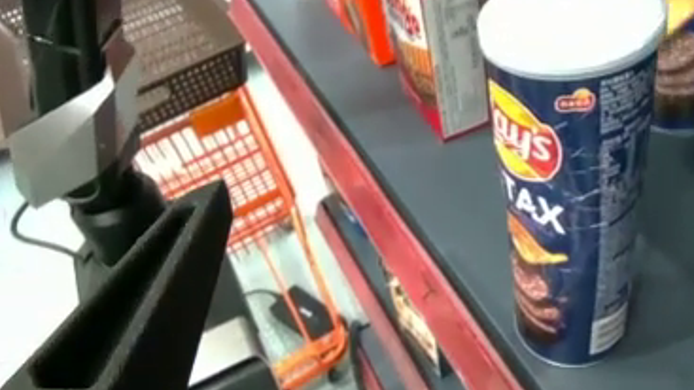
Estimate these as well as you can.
Depth of the orange basket at (186, 129) from the viewer? About 0.904 meters from the camera.
Depth of point (333, 292) from the viewer? About 1.550 meters from the camera.
Depth of point (156, 127) from the viewer? About 0.888 meters from the camera.
Depth of point (481, 131) from the viewer? About 0.498 meters from the camera.
Depth of point (282, 50) from the viewer? About 0.690 meters from the camera.
Depth of point (280, 48) from the viewer? About 0.695 meters from the camera.
